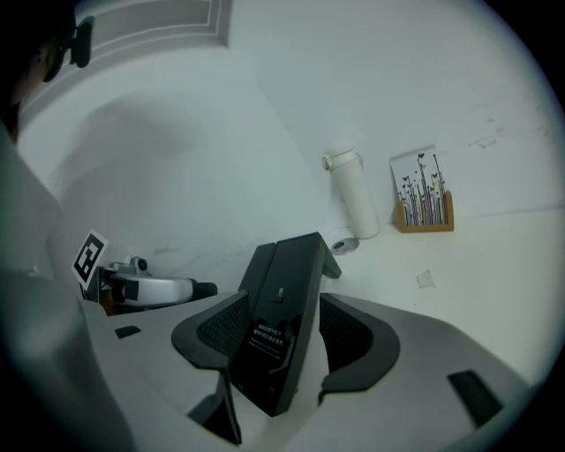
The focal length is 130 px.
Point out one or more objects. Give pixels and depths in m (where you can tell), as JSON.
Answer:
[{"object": "black telephone", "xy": [281, 319]}, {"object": "wooden card holder", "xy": [425, 201]}, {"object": "white bottle", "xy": [353, 195], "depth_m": 0.244}]

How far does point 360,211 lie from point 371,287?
150 mm

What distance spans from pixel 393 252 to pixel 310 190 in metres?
0.260

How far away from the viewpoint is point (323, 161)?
243mm

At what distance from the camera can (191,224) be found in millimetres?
215

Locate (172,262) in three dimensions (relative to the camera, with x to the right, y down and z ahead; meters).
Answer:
(-0.196, 0.065, 0.191)

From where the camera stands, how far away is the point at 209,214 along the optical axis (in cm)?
23.4

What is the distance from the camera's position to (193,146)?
220mm

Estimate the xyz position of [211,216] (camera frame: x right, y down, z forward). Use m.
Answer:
(-0.137, -0.017, 0.236)

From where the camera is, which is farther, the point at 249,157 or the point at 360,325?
the point at 249,157

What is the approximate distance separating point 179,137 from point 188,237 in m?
0.210

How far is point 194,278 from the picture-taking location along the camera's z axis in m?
0.208

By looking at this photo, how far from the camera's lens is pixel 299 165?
0.357 m

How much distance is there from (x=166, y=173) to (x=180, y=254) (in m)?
0.154

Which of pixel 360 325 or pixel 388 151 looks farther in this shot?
pixel 388 151

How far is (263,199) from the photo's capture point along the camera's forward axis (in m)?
0.296

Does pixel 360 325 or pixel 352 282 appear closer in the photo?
pixel 360 325

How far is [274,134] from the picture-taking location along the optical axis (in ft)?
1.065
